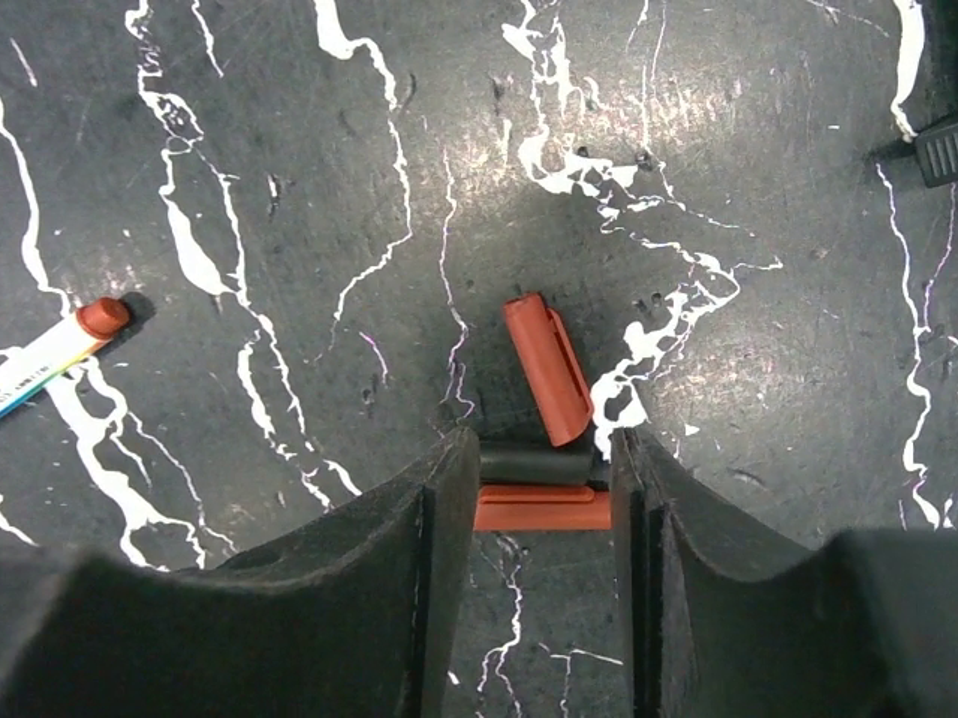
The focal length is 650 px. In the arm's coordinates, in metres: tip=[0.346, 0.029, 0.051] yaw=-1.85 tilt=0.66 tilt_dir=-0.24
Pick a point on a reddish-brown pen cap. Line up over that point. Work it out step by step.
Reddish-brown pen cap: pixel (104, 317)
Spot straight below the gripper: (549, 405)
Error right in the image ≈ -0.118 m
Error up in the image ≈ 0.024 m
Image right, in the arm's axes = (cos(yaw), sin(yaw)) = (cos(-1.85), sin(-1.85)) = (-0.276, -0.961)
Image up, in the arm's axes = (-sin(yaw), cos(yaw)) = (0.961, -0.276)
Move = error right · image right + error up · image up = -0.118 · (-0.276, -0.961) + 0.024 · (0.961, -0.276) = (0.056, 0.107) m
Goal = tip + move = (0.346, 0.029) + (0.056, 0.107) = (0.402, 0.136) m
Distance to move = √(0.056² + 0.107²) = 0.121 m
Lined up already (within 0.02 m)? 0.121 ≥ 0.02, so no
